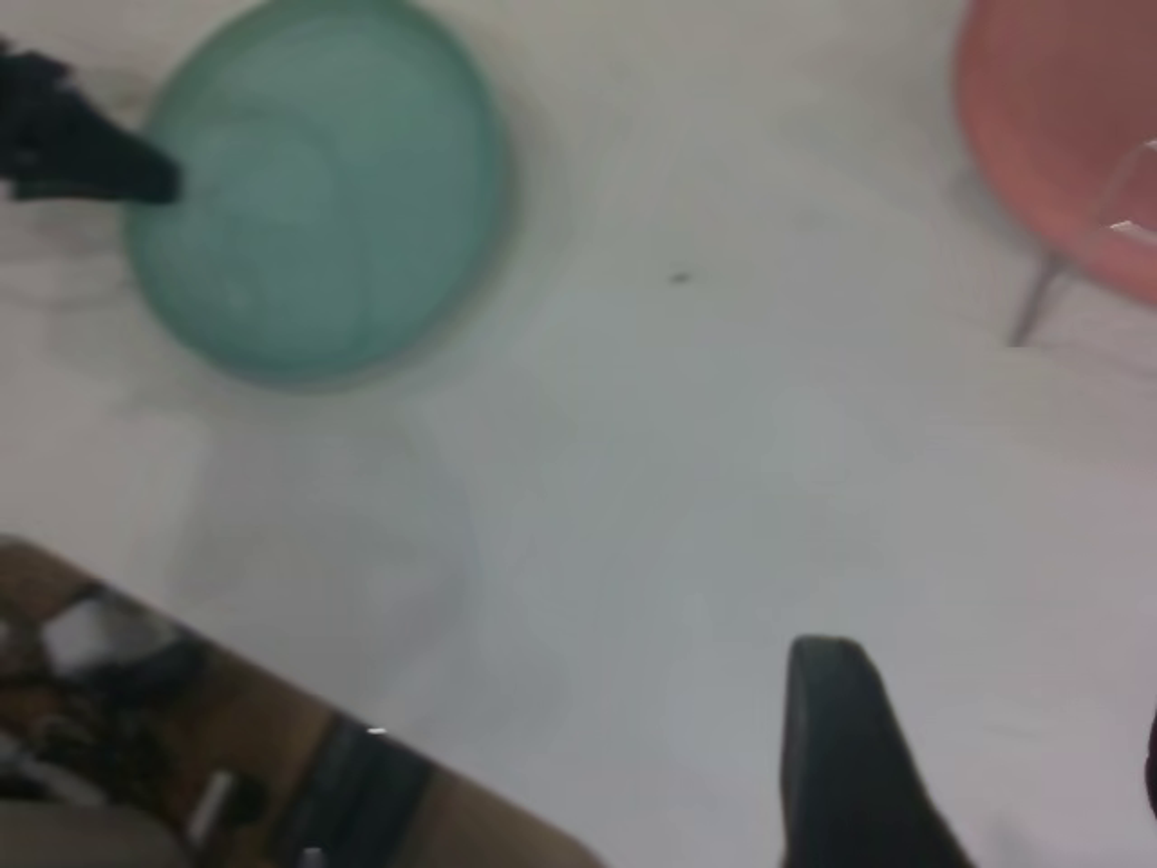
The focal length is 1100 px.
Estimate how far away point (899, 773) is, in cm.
9.6
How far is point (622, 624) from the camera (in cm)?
46.3
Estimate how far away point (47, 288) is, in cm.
59.8
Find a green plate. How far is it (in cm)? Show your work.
Position in the image: (331, 127)
Edge pixels: (183, 191), (503, 191)
Apparent size = 503 − 183 = 320 px
Physical size ≈ 16.9 cm
Distance from the camera = focal length × physical size / apparent size = 1100 × 16.9 / 320 = 58.1 cm
